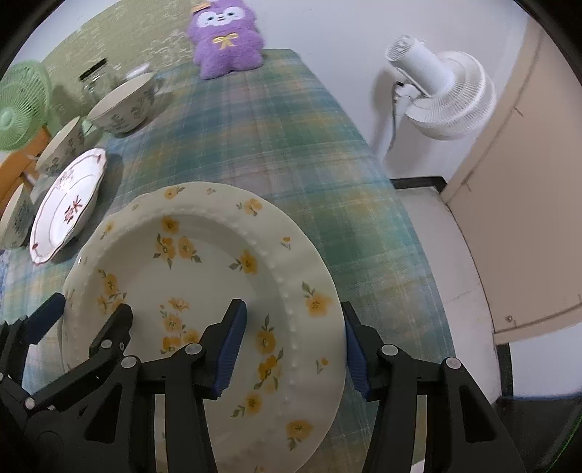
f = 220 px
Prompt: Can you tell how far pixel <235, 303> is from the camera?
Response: 109mm.

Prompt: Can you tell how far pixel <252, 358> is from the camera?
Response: 108mm.

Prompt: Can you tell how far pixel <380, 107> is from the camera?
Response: 585mm.

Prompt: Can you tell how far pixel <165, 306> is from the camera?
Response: 129mm.

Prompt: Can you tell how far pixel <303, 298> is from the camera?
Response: 102mm.

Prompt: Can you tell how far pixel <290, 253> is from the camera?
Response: 112mm.

